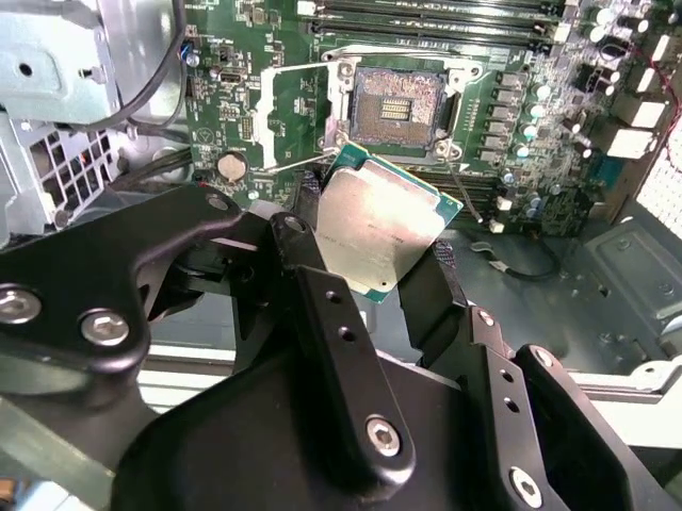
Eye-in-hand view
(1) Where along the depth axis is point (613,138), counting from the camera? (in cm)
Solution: 26.5
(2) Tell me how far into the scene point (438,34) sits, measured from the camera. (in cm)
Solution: 25.7
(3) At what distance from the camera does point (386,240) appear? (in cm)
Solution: 14.8
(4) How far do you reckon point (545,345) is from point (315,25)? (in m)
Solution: 0.231
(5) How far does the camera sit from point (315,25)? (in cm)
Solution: 24.4
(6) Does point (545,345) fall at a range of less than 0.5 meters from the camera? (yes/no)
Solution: yes
